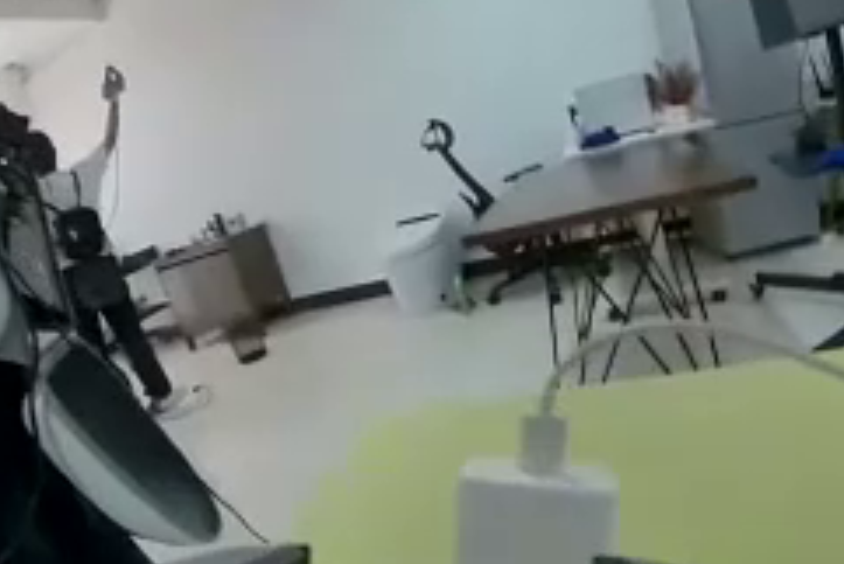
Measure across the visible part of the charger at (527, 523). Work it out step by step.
Physical span: about 5.5 cm
Edge pixels: (452, 520), (617, 528)
Span in the image = sqrt((617 - 452)^2 + (528 - 520)^2) = 165 px
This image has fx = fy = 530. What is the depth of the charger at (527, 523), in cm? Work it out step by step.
Distance from the camera = focal length * physical span / span in the image = 530 * 5.5 / 165 = 17.7 cm
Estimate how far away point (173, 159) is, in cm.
365.9
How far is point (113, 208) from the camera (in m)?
3.974
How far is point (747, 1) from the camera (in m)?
2.008
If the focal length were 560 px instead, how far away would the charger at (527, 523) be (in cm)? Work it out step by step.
Distance from the camera = focal length * physical span / span in the image = 560 * 5.5 / 165 = 18.7 cm
